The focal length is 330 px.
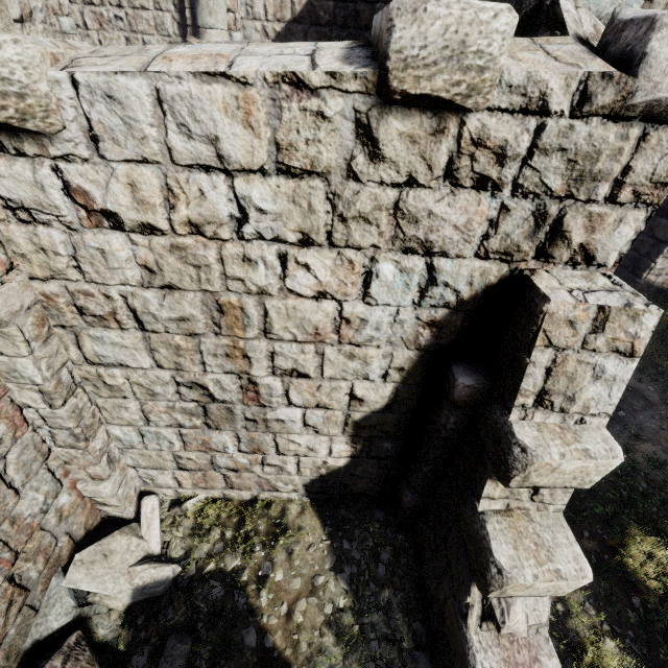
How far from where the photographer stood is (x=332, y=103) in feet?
6.44

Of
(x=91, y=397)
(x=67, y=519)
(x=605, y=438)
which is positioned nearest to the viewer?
(x=605, y=438)

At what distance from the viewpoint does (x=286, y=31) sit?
28.7 feet

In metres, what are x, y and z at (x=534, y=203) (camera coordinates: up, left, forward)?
(0.90, -1.39, 2.31)

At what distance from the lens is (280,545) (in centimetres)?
453

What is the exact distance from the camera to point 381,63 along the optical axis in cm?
181

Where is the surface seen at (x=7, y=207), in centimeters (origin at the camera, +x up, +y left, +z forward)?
(89, 229, 234)

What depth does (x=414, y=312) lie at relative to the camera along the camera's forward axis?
2.88 metres

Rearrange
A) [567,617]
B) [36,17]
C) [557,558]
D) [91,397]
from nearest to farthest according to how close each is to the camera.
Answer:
[557,558]
[91,397]
[567,617]
[36,17]

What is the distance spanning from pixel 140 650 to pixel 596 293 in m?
5.85

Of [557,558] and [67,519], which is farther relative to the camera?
[67,519]

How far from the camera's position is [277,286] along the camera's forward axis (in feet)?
8.95

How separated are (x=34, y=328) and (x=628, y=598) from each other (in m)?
7.25

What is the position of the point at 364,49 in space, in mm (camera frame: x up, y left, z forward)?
(1773, -192, 2082)

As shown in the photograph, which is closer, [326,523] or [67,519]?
[67,519]

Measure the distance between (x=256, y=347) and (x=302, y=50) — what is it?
7.29ft

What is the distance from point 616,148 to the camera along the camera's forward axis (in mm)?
2100

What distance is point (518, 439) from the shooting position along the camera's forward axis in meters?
2.51

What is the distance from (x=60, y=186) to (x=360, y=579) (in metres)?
5.14

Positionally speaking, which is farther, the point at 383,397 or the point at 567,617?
the point at 567,617

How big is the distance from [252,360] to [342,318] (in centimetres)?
101

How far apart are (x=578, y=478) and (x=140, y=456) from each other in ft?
15.5

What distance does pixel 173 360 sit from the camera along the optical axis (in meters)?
3.24
